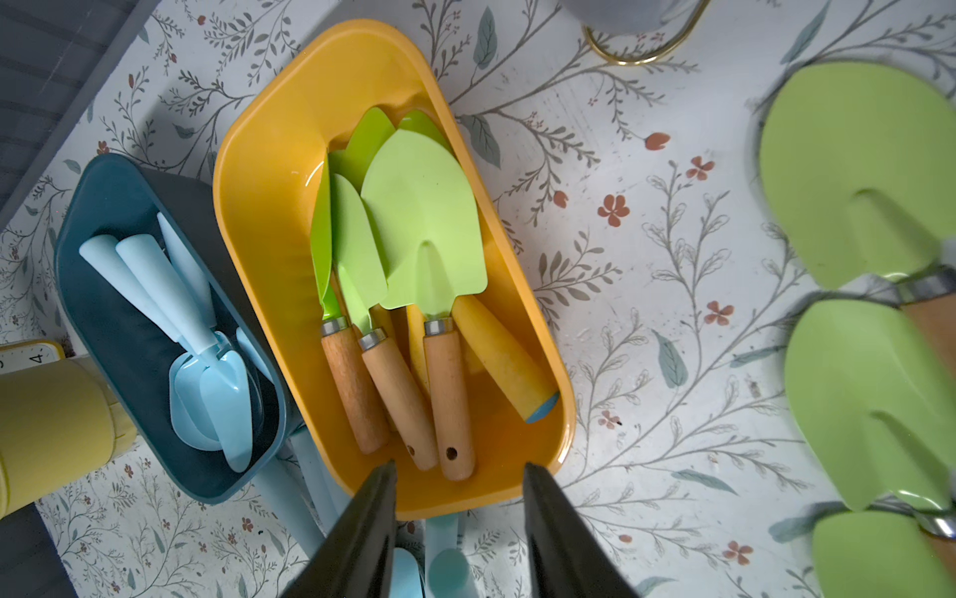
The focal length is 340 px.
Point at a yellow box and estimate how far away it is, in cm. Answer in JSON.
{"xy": [360, 69], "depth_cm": 19.3}
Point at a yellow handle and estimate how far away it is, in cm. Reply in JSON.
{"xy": [529, 387], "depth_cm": 17.8}
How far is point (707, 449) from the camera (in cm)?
20.2
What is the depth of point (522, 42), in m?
0.201
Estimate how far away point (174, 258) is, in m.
0.288
